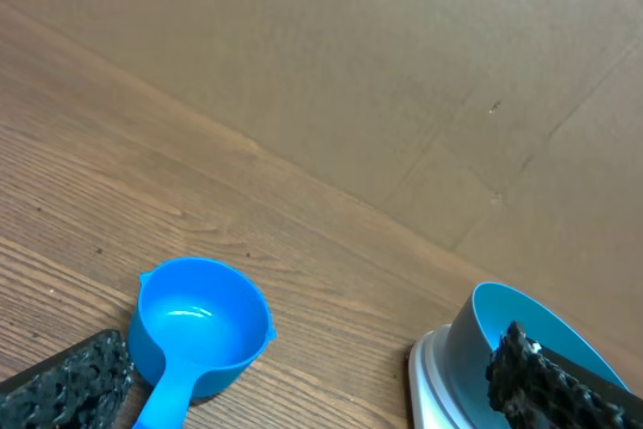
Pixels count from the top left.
**Question:** Looking down the gripper's axis, how far ahead of the tips is the scoop?
**Answer:** 14.1 cm

